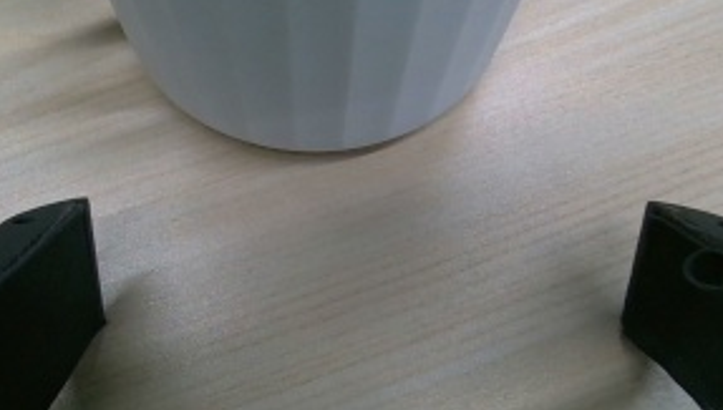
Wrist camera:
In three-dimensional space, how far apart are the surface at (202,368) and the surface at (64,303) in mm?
29
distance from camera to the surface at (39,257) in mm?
68
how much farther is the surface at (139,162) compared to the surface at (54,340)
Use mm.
37
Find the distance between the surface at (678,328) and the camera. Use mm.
80
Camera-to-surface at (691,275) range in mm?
75
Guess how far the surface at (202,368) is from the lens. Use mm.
94
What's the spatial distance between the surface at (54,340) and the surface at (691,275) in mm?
86
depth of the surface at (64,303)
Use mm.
74
